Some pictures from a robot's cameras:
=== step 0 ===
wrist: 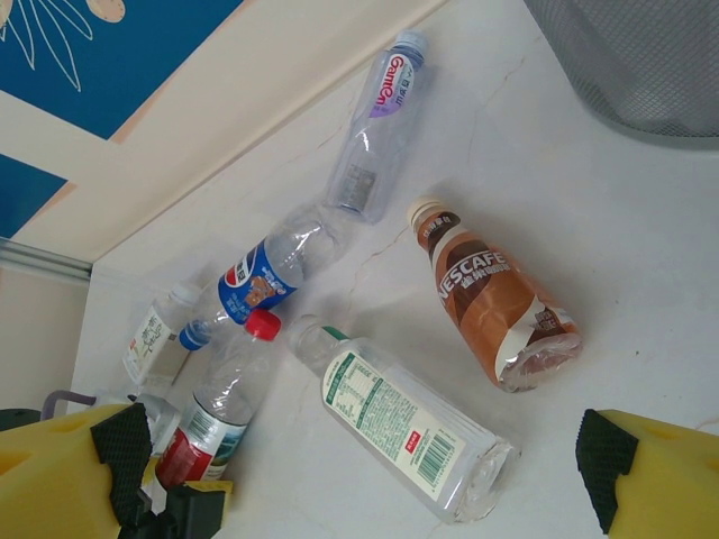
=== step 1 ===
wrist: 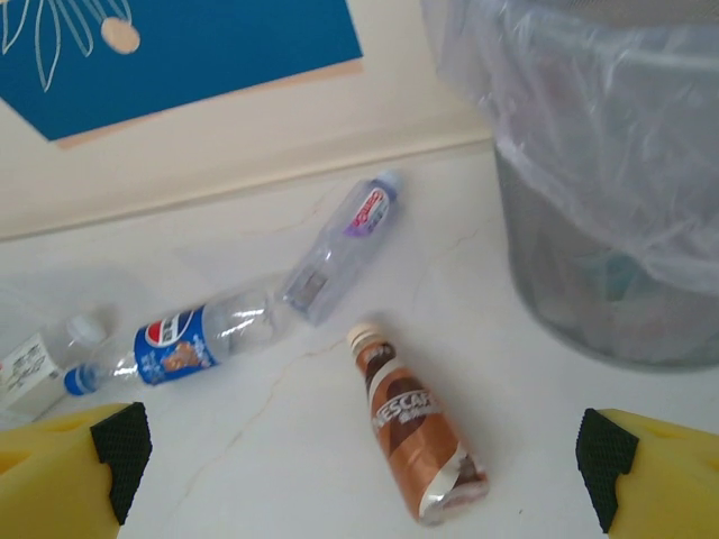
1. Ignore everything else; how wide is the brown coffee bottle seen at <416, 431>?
0.052 meters
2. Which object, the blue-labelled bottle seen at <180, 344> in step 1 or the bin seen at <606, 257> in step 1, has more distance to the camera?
The blue-labelled bottle
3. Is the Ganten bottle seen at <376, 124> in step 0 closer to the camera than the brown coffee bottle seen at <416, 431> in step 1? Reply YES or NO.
NO
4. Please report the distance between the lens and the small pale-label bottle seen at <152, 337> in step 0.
0.525 meters
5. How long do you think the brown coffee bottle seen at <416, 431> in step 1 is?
0.154 meters
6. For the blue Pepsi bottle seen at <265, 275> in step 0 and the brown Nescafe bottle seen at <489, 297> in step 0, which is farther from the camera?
The blue Pepsi bottle
